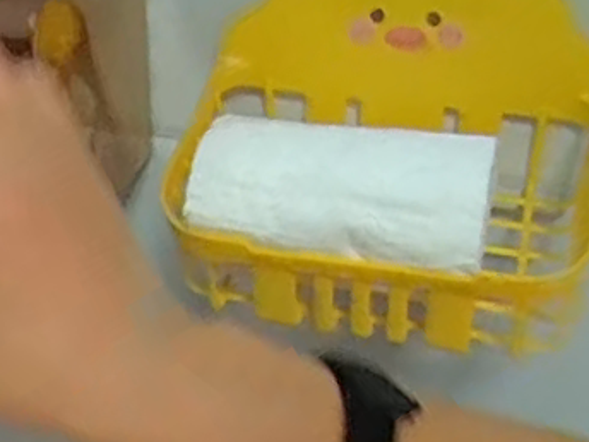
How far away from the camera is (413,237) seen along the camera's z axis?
1.284 feet

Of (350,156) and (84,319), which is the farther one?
(350,156)

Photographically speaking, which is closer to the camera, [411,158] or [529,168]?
[411,158]

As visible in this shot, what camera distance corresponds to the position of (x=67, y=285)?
0.860 ft

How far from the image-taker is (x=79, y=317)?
0.265 m

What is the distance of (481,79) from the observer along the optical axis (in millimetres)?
453

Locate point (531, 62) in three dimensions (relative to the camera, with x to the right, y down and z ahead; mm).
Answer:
(106, -71, 442)

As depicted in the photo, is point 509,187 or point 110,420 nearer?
point 110,420

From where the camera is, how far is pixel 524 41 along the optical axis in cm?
43.5

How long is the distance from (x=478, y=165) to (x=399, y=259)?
49 millimetres

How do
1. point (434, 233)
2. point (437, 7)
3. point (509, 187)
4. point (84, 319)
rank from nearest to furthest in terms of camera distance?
point (84, 319)
point (434, 233)
point (437, 7)
point (509, 187)

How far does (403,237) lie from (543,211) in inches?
5.02

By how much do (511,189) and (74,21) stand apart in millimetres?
227

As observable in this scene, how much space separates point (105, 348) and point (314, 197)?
6.00 inches

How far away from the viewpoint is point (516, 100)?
461 millimetres

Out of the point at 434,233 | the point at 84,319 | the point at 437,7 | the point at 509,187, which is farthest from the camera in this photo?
the point at 509,187

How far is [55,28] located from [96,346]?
0.246 meters

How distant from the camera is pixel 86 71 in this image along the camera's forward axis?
1.635 feet

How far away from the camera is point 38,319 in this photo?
0.261m

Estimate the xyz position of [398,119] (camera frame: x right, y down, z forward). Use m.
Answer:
(0.050, -0.049, 0.473)

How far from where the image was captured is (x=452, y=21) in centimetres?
44.3

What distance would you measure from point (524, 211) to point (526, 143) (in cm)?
3.4

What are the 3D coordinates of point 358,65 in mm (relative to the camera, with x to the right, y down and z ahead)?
(30, -72, 464)
